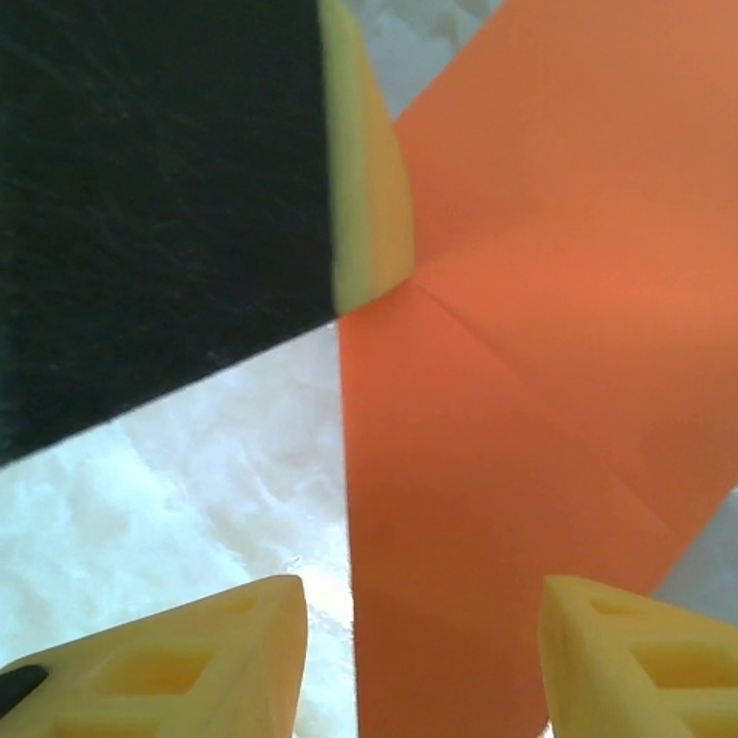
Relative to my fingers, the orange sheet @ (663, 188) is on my right.
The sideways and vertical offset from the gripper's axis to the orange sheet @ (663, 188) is 0.057 m right and 0.051 m up.
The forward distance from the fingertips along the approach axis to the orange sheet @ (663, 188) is 0.077 m.
